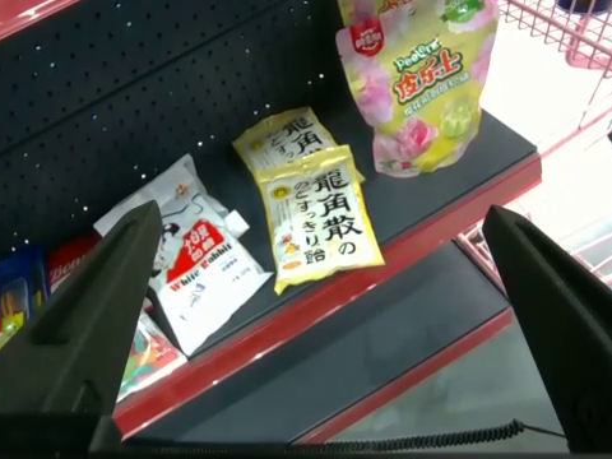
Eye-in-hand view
point x=191, y=59/point x=256, y=417 farther from lens = Point x=256, y=417
point x=0, y=80 z-depth = 18.2in
viewer distance to point x=291, y=246 = 20.0in
camera depth of point x=212, y=119 = 24.3in
measured depth of point x=83, y=73 = 19.6in
depth to point x=109, y=79 = 20.2in
range point x=191, y=59 to point x=109, y=79 = 4.2in
